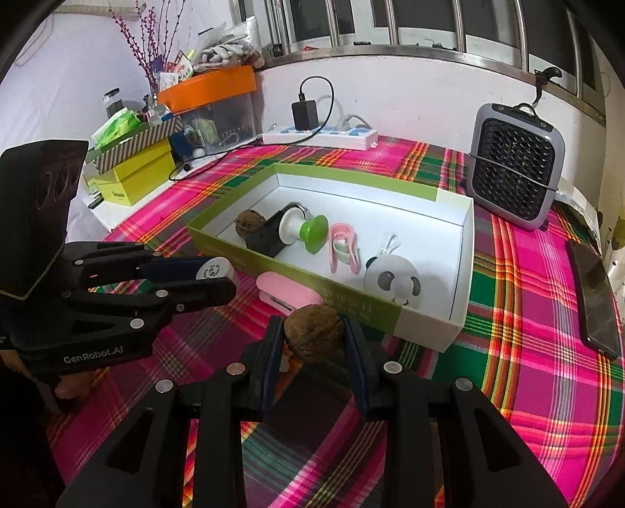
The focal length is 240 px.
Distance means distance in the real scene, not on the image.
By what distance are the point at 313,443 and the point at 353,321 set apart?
74 mm

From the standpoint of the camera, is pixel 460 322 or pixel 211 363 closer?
pixel 460 322

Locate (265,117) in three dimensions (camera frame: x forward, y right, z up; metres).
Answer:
(0.596, -0.131, 0.419)

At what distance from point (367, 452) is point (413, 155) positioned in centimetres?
43.2

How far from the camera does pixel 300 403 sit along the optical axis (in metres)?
0.12

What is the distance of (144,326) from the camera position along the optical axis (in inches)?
3.36

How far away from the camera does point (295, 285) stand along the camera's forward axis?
160 mm

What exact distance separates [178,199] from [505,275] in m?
0.46

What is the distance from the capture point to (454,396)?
0.06 m

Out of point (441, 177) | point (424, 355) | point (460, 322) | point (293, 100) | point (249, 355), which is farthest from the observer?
point (293, 100)

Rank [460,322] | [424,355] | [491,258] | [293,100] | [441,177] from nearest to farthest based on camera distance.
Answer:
[460,322]
[424,355]
[491,258]
[441,177]
[293,100]

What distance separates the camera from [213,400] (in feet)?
0.20

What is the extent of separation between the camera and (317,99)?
1.610 feet

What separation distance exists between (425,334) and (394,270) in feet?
0.15

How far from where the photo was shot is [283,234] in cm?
20.5

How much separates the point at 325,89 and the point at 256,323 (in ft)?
1.80

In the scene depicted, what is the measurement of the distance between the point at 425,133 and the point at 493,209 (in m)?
0.28

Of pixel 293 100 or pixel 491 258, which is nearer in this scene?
pixel 491 258

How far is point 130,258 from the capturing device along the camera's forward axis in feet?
0.43

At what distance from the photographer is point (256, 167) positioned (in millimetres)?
394

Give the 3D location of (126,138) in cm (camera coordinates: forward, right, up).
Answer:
(35.7, -40.8, 27.2)

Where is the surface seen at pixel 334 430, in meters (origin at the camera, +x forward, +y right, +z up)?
(0.109, 0.013, -0.093)
